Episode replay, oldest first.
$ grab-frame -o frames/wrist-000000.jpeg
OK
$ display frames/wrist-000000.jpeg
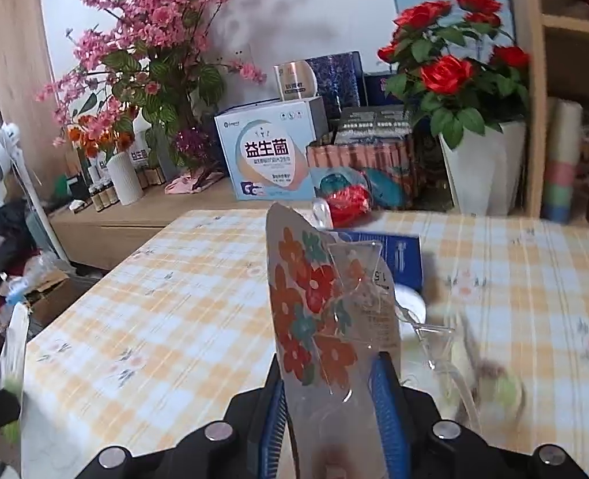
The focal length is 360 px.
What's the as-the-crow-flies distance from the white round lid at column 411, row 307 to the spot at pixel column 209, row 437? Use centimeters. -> 29.5 cm
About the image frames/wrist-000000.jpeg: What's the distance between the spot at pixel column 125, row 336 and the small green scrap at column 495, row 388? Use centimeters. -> 48.3 cm
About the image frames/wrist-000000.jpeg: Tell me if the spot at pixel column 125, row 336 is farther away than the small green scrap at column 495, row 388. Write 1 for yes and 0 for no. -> 1
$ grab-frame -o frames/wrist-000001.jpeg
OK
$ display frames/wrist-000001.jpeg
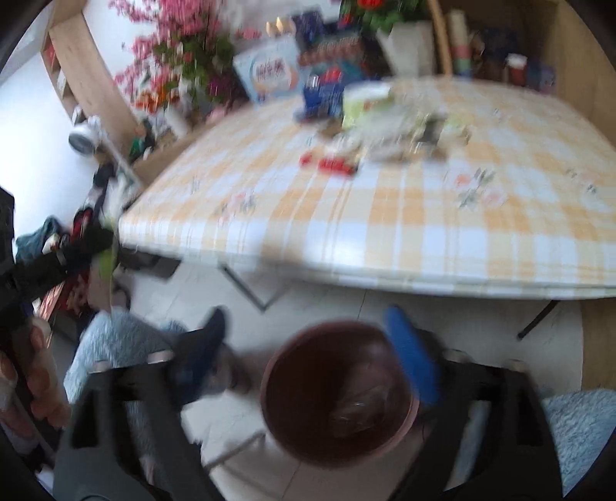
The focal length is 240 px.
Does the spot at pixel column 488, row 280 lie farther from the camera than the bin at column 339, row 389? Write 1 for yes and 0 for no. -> 0
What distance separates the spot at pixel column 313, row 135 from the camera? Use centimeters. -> 36.4 cm
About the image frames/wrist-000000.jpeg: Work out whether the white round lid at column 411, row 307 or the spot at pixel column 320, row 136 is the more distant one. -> the spot at pixel column 320, row 136
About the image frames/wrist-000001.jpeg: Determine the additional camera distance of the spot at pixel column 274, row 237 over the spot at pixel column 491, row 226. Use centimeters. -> 8.4 cm
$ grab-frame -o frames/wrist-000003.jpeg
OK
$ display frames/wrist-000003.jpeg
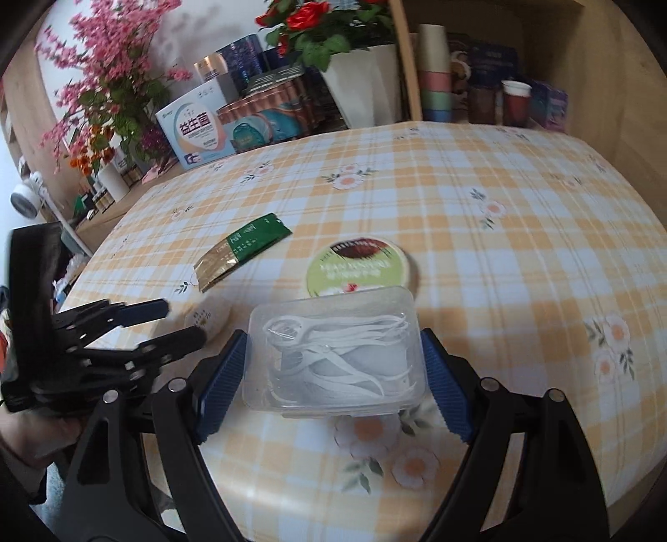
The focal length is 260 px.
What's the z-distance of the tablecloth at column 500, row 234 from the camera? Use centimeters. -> 19.8 cm
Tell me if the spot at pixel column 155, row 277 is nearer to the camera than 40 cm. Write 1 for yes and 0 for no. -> 1
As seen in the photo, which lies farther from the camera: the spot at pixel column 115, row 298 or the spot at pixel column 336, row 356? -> the spot at pixel column 115, row 298
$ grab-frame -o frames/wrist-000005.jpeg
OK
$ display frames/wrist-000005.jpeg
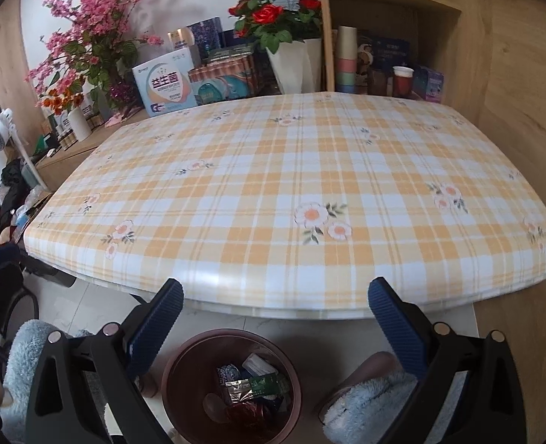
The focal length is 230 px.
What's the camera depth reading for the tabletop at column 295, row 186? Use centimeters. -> 29.9 cm
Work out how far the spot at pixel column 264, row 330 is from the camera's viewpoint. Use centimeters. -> 64.5 cm
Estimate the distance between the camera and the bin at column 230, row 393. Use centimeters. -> 41.3 cm
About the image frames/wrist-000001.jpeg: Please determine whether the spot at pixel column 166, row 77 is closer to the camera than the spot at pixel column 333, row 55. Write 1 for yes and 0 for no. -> 0
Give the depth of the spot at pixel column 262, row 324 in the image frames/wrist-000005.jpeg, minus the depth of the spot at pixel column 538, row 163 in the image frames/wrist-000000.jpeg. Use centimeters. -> 19.4 cm
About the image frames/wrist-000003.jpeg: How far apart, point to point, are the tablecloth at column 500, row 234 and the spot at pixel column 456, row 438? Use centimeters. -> 17.6 cm
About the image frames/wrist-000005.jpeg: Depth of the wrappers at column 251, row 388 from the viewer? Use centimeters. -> 41.3 cm
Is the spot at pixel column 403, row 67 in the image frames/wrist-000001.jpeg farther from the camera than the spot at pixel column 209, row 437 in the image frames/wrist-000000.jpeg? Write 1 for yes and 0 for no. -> 1
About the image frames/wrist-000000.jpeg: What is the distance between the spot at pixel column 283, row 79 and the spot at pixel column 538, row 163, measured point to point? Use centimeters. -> 61.5 cm
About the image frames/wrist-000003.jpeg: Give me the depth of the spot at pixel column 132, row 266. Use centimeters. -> 32.2 cm
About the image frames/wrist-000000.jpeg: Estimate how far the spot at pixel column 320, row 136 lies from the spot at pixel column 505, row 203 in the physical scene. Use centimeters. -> 40.9 cm
